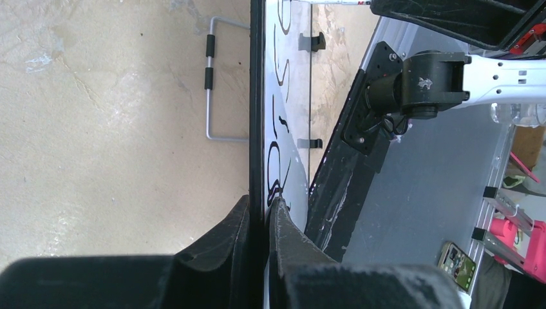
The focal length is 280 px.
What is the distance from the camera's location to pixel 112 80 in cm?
29.3

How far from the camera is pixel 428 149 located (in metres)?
0.58

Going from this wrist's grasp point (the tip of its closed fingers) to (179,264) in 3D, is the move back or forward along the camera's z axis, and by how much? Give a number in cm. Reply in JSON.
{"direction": "back", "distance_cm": 11.1}

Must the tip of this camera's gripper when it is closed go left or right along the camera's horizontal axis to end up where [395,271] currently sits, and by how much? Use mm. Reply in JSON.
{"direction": "right", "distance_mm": 22}

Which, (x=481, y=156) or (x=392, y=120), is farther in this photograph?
(x=481, y=156)

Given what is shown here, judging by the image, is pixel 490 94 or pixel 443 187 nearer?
pixel 490 94

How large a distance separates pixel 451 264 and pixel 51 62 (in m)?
0.78

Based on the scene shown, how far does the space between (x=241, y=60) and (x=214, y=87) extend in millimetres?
53

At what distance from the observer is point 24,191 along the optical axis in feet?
0.85

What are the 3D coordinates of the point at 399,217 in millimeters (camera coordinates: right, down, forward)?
(237, 117, 533)

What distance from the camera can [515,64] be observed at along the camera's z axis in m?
0.34

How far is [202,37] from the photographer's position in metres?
0.34

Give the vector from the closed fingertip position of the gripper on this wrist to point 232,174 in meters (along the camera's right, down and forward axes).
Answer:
(-0.051, -0.001, 0.215)

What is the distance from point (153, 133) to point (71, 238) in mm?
134

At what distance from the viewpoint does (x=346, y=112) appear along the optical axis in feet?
1.50

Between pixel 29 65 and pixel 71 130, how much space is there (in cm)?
6.7

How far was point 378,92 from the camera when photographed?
44.0 centimetres

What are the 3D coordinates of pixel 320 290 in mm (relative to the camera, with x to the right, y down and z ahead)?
(5, 15, 31)

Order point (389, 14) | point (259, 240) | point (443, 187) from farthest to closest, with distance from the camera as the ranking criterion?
point (443, 187) → point (389, 14) → point (259, 240)

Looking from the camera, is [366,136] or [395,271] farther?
[366,136]

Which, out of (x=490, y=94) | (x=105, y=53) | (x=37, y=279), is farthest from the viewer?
(x=490, y=94)

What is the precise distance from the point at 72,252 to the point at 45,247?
0.91 inches

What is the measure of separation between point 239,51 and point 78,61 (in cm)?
18.0

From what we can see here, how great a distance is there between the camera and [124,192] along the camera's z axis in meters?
0.30

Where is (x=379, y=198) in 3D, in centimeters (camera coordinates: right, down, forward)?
(18.6, 7.6, 50.3)

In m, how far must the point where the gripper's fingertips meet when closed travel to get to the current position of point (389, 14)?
0.14

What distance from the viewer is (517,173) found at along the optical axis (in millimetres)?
1021
